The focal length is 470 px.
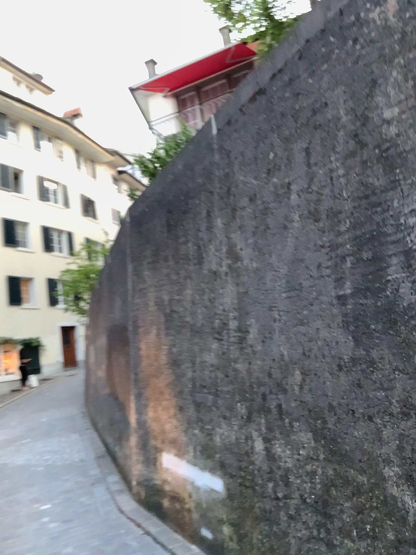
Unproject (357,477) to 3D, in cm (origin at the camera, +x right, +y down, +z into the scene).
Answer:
(62, 85, 193)

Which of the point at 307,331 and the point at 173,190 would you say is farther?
the point at 173,190

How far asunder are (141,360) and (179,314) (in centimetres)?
86

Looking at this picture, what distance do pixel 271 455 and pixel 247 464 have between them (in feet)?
0.81

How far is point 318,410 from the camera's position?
2.15m

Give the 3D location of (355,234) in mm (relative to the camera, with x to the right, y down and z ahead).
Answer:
(646, -163, 2029)

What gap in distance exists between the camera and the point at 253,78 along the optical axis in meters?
2.72

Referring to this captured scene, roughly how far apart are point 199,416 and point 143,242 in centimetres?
175

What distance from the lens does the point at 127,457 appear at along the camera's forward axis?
14.4 ft

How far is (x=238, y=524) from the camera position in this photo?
8.63ft

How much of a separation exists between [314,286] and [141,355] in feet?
7.31

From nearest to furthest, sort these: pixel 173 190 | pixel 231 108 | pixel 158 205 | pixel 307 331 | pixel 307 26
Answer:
pixel 307 331 → pixel 307 26 → pixel 231 108 → pixel 173 190 → pixel 158 205

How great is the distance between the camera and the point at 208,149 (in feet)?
10.6

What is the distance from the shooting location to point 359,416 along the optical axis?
1.95 metres

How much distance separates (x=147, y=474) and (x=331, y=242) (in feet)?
8.82

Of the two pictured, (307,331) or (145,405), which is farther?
(145,405)

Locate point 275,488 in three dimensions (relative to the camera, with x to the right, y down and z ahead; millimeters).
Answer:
(347, 1101, 2373)

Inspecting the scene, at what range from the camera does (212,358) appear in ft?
9.88

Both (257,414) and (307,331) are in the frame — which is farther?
(257,414)

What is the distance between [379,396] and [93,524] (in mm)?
2938

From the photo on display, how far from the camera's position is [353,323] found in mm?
2020

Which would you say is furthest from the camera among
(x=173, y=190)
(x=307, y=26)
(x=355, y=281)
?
(x=173, y=190)

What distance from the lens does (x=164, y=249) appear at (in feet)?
12.3
